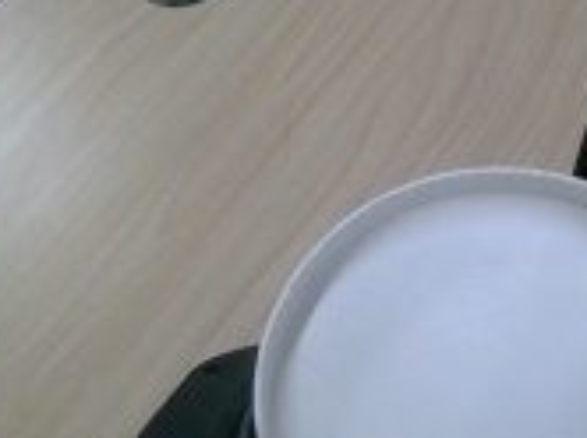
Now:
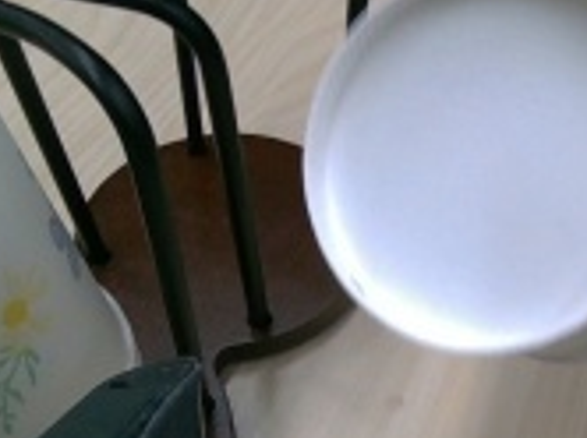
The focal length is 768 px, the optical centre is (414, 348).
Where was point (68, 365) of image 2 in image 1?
out of view
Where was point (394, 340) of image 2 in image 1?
out of view
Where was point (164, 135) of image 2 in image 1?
hidden
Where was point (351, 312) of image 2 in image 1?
out of view
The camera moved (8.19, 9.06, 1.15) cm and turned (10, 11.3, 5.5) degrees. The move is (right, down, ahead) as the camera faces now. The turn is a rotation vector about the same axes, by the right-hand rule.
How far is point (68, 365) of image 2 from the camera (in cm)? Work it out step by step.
In image 1: out of view, so can't triangulate
Depth ≈ 16.4 cm
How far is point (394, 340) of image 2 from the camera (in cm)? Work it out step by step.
In image 1: out of view, so can't triangulate
Depth ≈ 27.3 cm
